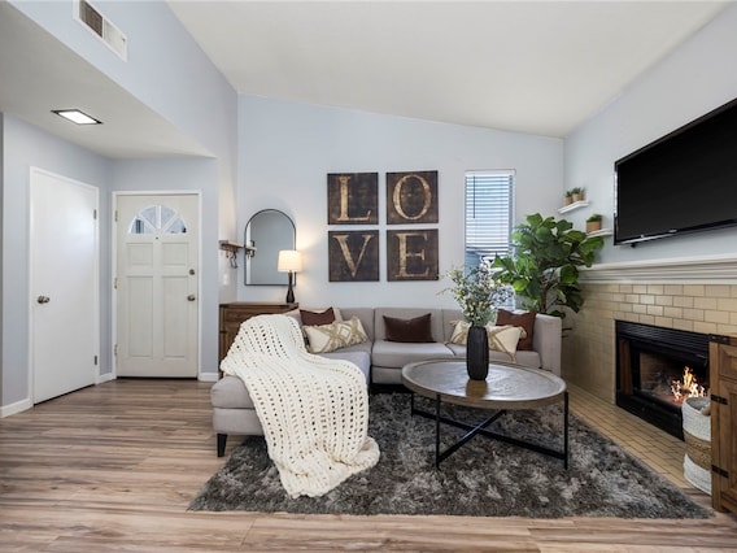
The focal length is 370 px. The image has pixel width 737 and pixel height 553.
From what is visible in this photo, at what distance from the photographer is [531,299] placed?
3642mm

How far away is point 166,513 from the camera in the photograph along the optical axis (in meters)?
1.69

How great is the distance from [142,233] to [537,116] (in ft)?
14.2

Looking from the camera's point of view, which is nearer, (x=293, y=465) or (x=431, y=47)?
(x=293, y=465)

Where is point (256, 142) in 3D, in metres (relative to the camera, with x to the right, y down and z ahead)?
(-1.33, -1.59, 4.42)

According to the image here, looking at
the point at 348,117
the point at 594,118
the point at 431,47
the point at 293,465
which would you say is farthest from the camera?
the point at 348,117

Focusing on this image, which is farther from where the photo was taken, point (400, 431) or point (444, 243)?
point (444, 243)

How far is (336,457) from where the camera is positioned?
2.06 metres

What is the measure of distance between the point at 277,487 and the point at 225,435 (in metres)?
0.54

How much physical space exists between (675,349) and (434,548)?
7.35ft

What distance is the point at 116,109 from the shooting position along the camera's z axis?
281cm

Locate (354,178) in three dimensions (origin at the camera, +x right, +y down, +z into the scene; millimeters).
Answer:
(-155, -1134, 4306)

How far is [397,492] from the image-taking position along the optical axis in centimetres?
181

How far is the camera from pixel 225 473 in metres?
2.01

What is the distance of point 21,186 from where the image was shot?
10.1 ft

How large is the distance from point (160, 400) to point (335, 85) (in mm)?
3461

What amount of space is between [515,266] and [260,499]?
3.00 metres

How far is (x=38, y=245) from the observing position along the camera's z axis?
126 inches

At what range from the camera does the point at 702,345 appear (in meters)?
2.33

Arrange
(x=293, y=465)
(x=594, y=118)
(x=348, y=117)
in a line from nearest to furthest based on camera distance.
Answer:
(x=293, y=465) < (x=594, y=118) < (x=348, y=117)

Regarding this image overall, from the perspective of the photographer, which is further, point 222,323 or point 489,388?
point 222,323

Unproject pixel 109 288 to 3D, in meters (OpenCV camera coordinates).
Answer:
(-2.77, 0.13, 4.01)

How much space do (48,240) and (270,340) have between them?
236 centimetres
